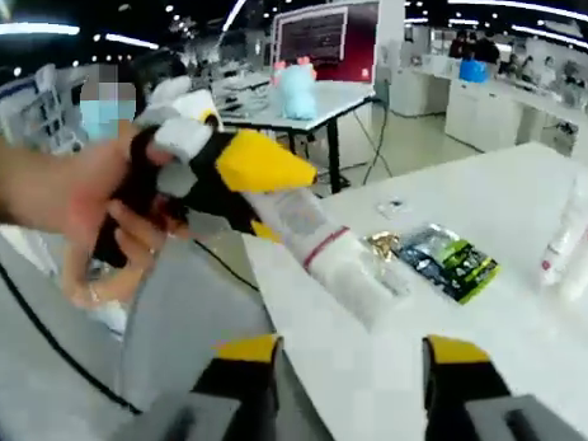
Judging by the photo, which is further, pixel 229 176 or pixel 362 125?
pixel 362 125

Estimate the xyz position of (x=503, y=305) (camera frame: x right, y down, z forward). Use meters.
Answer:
(0.280, 0.121, 0.268)

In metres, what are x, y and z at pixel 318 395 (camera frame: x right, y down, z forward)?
(0.017, 0.190, 0.244)

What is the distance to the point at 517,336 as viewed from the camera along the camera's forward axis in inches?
8.90

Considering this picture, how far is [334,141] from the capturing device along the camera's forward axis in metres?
0.811

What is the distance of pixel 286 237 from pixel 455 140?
3.261m

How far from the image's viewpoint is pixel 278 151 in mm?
128

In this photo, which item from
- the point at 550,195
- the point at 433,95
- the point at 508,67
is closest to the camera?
the point at 550,195

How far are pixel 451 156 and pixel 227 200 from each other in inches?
107.39

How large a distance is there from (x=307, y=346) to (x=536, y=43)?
20.968 ft

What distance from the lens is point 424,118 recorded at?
3327mm

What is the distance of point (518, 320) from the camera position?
0.241m

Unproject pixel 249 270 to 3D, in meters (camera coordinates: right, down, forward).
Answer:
(-0.074, 0.080, 0.428)

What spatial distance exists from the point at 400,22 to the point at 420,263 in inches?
192.72

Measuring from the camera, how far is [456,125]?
2.487 metres

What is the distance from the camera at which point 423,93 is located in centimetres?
315.7

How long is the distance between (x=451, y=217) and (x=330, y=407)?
15.47 inches

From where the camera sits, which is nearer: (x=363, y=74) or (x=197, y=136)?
(x=197, y=136)

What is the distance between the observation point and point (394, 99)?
3.481 metres

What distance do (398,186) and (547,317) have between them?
0.409 m

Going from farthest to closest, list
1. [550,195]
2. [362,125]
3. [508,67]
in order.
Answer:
[508,67]
[362,125]
[550,195]

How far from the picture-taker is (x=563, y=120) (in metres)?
1.195

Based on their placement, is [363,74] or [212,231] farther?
[363,74]
